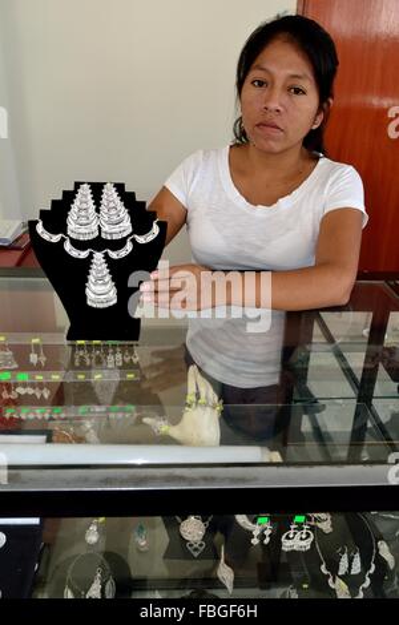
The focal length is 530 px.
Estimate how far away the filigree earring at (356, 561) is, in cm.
93.3
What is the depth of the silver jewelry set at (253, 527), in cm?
88.0
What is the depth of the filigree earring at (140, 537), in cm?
89.2
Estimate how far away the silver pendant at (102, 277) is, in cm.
93.6
